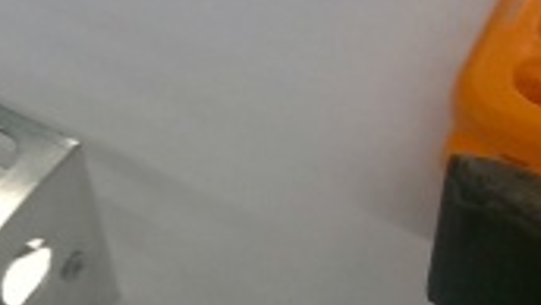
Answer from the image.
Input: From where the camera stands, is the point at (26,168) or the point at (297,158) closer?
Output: The point at (26,168)
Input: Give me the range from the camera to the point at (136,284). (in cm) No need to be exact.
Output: ~21cm
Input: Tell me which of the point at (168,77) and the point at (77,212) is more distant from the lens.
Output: The point at (168,77)
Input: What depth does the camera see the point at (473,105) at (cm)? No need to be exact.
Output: ~20cm
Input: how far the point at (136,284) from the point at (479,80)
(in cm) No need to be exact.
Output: ~11cm
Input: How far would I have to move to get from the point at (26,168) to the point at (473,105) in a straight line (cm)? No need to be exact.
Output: ~12cm
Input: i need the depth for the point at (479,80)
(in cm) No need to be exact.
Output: ~20cm
